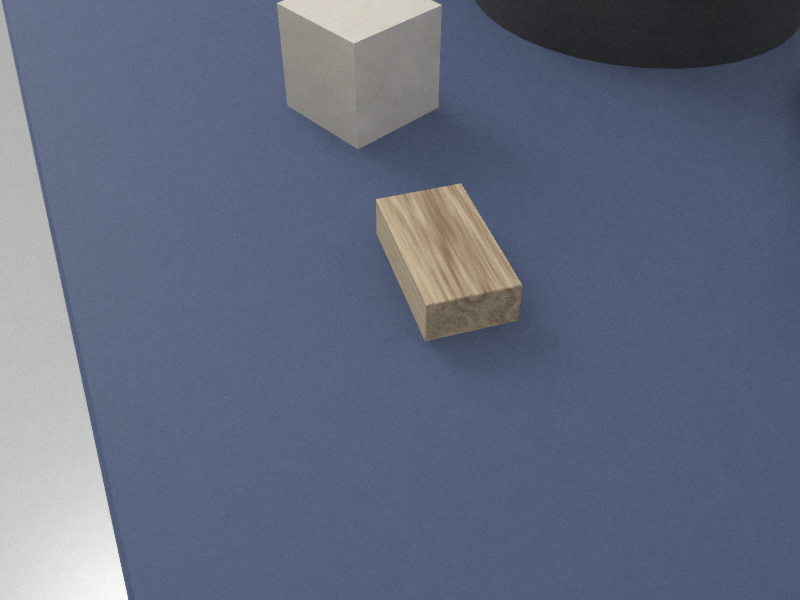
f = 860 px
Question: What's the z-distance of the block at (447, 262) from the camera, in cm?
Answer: 30.6 centimetres.

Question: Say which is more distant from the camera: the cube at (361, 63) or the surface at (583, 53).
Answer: The surface at (583, 53).

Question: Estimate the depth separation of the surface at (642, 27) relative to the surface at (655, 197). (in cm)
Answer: 6.5 centimetres.

